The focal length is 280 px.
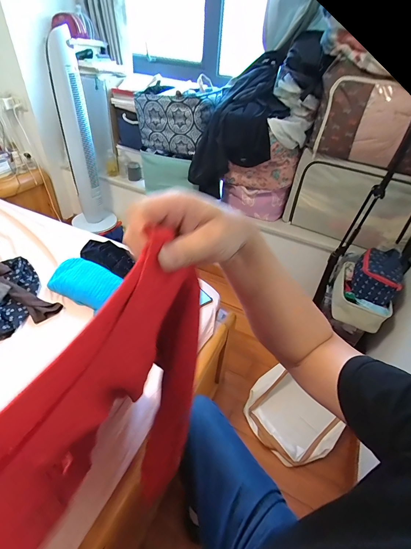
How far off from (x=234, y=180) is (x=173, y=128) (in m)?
0.40

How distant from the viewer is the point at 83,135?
58.94 inches

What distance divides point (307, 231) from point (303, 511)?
116.3cm

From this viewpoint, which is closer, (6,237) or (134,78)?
(6,237)

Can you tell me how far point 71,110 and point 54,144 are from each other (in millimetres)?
498

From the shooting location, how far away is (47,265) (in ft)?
3.49

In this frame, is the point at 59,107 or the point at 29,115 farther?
the point at 29,115

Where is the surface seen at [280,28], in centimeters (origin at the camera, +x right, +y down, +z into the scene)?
(36.9, -121.3, 139.2)

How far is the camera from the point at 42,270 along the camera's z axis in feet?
3.42

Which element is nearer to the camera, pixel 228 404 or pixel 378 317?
pixel 378 317

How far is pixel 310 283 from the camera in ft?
5.46

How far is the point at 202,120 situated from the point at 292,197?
1.939 ft

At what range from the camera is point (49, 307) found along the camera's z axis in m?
0.89

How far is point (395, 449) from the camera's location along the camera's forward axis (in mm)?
264

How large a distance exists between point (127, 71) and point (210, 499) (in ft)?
6.98

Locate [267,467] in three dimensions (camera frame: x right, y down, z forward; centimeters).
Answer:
(23.8, 73.9, 107.8)

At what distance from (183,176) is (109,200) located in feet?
2.17

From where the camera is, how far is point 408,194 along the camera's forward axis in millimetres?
1168

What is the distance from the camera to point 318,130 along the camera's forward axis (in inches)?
49.91

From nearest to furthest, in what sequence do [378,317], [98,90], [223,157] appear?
[378,317], [223,157], [98,90]

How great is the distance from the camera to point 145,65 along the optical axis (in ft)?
5.75

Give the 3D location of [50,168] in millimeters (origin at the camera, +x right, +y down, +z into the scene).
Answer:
(-1017, -692, 1850)

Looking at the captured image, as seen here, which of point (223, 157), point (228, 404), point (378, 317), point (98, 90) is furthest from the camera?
point (98, 90)
